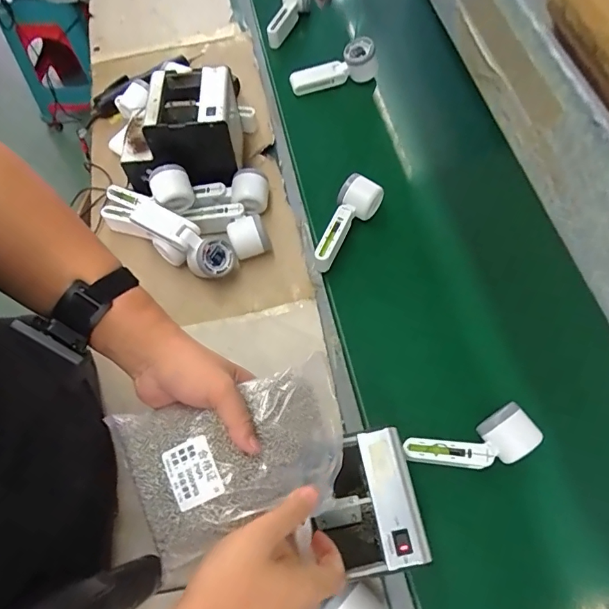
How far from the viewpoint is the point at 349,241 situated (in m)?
0.808

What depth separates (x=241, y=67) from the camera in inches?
37.59

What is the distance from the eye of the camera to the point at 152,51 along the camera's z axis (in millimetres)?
1046

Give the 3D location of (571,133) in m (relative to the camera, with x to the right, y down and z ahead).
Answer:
(0.062, -0.040, 0.107)

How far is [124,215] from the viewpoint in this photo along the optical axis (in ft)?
2.475

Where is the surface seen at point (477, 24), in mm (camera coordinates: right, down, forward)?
(49, -80, 132)

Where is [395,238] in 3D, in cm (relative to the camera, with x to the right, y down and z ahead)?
(15.1, -11.0, 77.2)

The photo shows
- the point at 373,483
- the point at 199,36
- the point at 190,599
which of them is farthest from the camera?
the point at 199,36

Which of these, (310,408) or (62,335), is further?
(310,408)

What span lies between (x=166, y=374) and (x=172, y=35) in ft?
3.163

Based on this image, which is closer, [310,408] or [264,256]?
[310,408]

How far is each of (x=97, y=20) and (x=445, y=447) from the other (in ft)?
4.045

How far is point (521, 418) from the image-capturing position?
1.869 ft

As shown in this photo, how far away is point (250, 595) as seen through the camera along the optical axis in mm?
321

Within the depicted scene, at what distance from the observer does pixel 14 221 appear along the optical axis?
1.237 ft

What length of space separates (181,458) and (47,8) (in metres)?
2.153

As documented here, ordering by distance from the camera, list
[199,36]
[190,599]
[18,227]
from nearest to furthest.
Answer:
1. [190,599]
2. [18,227]
3. [199,36]

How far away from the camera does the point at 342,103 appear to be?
0.917m

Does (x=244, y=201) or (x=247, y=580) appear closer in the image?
(x=247, y=580)

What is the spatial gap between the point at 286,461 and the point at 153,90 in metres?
0.611

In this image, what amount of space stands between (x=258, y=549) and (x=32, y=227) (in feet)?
1.017

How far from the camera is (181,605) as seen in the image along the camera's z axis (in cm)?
30.6

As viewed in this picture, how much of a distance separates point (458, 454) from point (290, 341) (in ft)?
0.879
